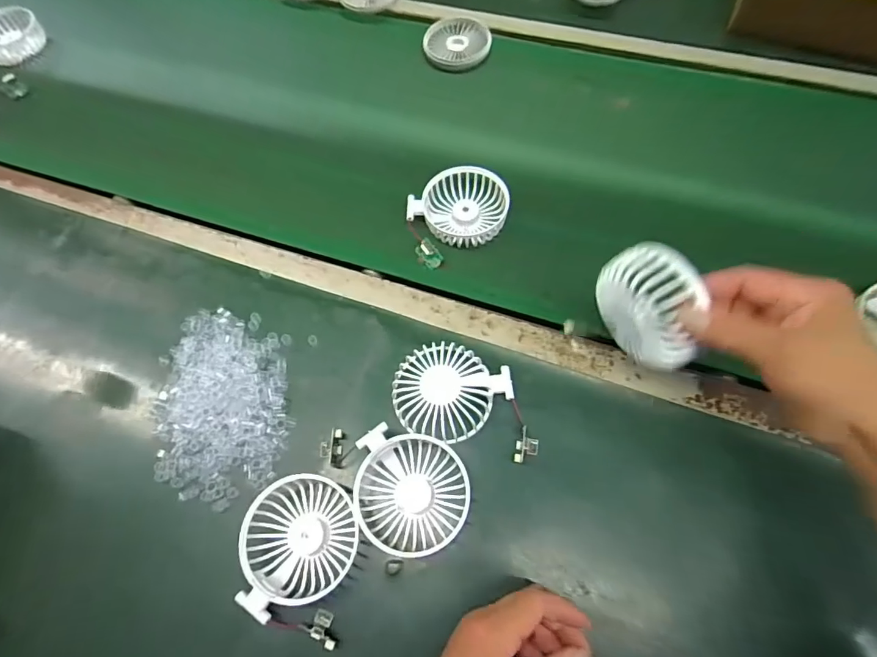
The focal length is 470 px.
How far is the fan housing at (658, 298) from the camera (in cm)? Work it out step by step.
Edges: (652, 241), (652, 369)
Physical span ≈ 9.3 cm
Span in pixels = 369 − 241 = 128 px
Distance from the camera = focal length × physical span ÷ span in pixels = 470 × 9.3 ÷ 128 = 34.1 cm
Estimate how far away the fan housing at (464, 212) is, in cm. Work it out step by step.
Edges: (406, 206), (510, 206)
Physical span ≈ 11.2 cm
Span in pixels = 510 − 406 = 104 px
Distance from the camera = focal length × physical span ÷ span in pixels = 470 × 11.2 ÷ 104 = 50.6 cm
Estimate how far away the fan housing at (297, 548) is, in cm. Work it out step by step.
Edges: (295, 474), (295, 606)
Physical span ≈ 10.3 cm
Span in pixels = 606 − 474 = 132 px
Distance from the camera = focal length × physical span ÷ span in pixels = 470 × 10.3 ÷ 132 = 36.7 cm
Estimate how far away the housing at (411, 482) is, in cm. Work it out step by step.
Edges: (411, 433), (411, 558)
Physical span ≈ 10.2 cm
Span in pixels = 558 − 433 = 125 px
Distance from the camera = focal length × physical span ÷ span in pixels = 470 × 10.2 ÷ 125 = 38.4 cm
